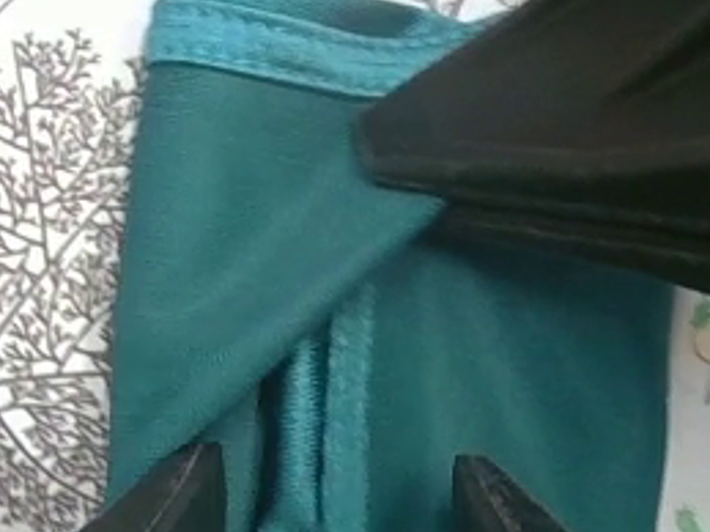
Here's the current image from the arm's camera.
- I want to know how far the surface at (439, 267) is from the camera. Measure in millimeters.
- 162 millimeters
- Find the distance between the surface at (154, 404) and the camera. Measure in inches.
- 5.7 inches
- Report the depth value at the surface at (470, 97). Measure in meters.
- 0.143 meters
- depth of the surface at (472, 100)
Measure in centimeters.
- 14.3 centimeters
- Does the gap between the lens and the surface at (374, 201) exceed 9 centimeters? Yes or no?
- yes
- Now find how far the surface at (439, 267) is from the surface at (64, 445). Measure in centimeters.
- 6.0 centimeters
